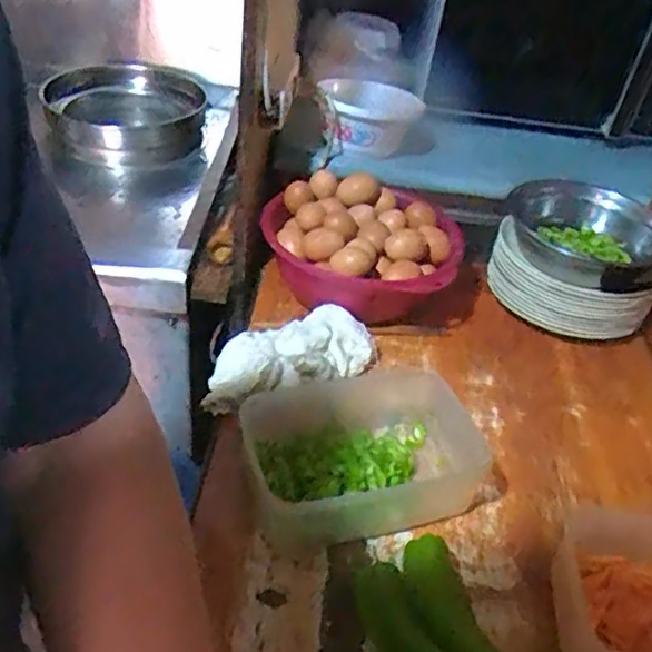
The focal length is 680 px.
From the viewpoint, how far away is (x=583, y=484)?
708 millimetres

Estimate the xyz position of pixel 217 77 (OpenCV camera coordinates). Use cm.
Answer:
(-20.9, -48.0, 131.7)

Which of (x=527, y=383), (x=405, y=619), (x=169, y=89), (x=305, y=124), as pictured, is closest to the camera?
(x=405, y=619)

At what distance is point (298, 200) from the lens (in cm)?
91.2

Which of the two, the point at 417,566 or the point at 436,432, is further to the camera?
the point at 436,432

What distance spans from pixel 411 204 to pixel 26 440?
758 mm

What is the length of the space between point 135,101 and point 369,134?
65.4 centimetres

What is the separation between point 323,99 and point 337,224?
19.4cm

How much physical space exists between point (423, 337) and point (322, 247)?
6.98 inches

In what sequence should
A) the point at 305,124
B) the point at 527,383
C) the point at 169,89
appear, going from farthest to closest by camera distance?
the point at 169,89
the point at 305,124
the point at 527,383

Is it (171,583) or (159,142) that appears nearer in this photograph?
(171,583)

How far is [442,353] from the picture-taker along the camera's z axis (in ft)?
2.863

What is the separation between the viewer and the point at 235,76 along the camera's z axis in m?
1.297

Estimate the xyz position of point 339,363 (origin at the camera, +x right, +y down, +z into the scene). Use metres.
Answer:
(0.017, 0.044, 0.811)

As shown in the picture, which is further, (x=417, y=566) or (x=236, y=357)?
(x=236, y=357)

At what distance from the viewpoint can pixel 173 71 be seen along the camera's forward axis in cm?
136.9

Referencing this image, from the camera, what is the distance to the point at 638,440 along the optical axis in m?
0.774

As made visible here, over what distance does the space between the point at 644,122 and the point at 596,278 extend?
41.6 cm

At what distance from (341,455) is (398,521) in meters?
0.083

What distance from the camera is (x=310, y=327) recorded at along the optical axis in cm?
83.3

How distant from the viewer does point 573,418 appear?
798mm

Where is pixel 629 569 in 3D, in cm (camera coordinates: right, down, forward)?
(27.1, 21.8, 61.0)

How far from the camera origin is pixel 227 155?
132.6 centimetres
